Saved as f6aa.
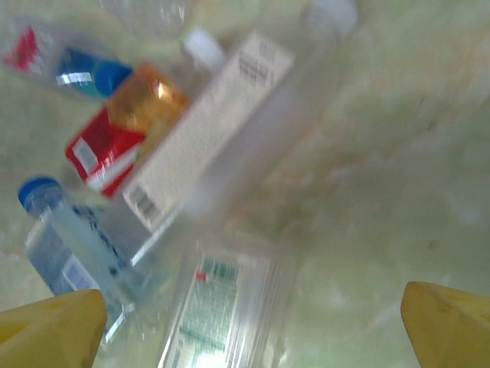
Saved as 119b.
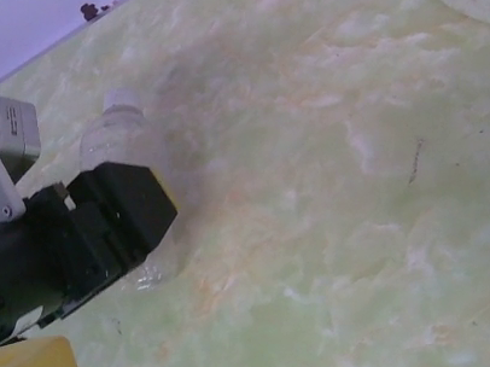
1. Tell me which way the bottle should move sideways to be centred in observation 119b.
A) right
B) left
A
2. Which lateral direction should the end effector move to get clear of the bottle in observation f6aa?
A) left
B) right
B
